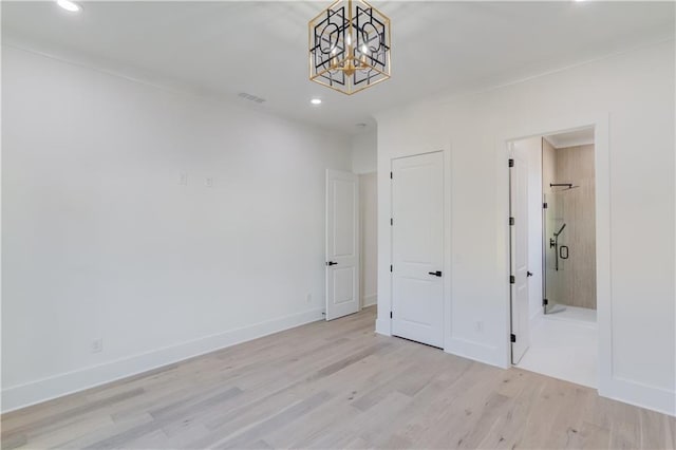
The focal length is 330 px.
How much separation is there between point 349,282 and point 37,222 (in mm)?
3919

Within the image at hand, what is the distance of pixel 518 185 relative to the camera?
12.0 ft

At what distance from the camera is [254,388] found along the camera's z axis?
9.84 ft

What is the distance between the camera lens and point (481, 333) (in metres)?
3.57

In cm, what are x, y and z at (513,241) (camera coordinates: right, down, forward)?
(185, 17, 346)

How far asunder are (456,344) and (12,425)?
158 inches

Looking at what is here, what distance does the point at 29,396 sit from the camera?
8.94 feet

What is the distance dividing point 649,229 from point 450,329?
6.67ft

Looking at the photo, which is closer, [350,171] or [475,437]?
[475,437]

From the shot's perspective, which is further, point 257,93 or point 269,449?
point 257,93

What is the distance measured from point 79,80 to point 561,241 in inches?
280

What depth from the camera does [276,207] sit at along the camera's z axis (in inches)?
181

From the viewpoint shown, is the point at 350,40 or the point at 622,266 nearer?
the point at 350,40

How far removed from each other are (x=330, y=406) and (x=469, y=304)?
74.9 inches

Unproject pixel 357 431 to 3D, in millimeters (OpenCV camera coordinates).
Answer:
(141, 1489, 2377)

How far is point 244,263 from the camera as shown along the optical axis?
4223 millimetres

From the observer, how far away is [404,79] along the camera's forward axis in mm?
3498

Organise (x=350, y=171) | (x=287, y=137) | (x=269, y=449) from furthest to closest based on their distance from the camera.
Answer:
1. (x=350, y=171)
2. (x=287, y=137)
3. (x=269, y=449)

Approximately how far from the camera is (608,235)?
9.25 feet

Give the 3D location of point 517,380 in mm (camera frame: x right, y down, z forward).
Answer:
(1694, 1474, 3119)

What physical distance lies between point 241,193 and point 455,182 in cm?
262

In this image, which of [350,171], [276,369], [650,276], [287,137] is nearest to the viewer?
[650,276]

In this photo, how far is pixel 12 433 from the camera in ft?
7.79
